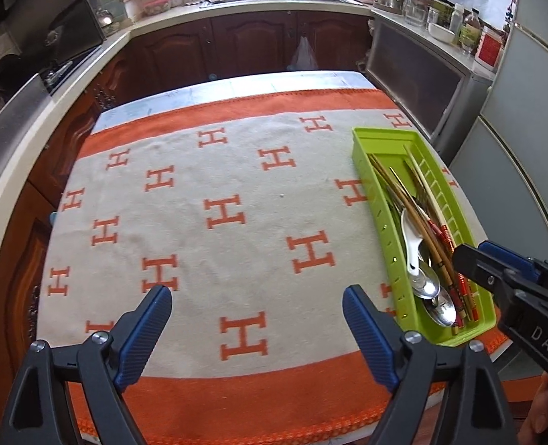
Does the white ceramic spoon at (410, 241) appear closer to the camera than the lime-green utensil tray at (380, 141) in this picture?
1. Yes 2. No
1.
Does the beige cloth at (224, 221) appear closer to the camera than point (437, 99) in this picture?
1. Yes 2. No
1.
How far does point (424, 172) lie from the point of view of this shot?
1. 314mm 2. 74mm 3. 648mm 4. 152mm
1.
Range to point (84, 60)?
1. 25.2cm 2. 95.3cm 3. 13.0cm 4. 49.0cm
4.
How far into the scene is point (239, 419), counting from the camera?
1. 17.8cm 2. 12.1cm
1.
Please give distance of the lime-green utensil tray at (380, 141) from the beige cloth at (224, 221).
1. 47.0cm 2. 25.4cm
2.
